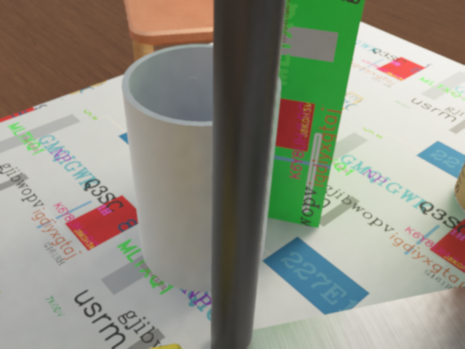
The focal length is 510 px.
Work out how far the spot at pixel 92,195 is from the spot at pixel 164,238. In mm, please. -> 96mm
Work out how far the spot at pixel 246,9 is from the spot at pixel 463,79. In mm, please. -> 390mm
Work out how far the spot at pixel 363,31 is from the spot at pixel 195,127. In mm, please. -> 379mm
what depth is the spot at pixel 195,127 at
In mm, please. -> 206mm
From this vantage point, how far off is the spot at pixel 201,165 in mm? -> 219mm
